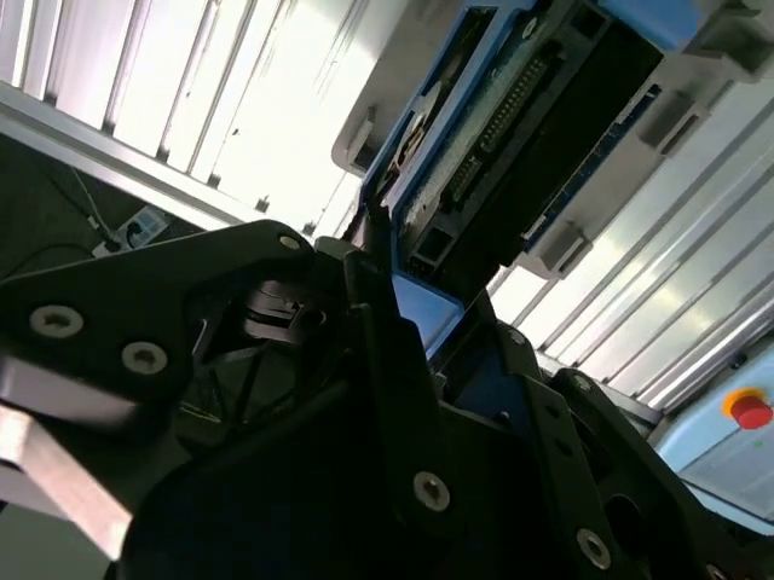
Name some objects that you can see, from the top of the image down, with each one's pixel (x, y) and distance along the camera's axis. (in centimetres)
- white power strip: [151, 221], 123.4 cm
- red emergency stop button: [751, 412], 41.4 cm

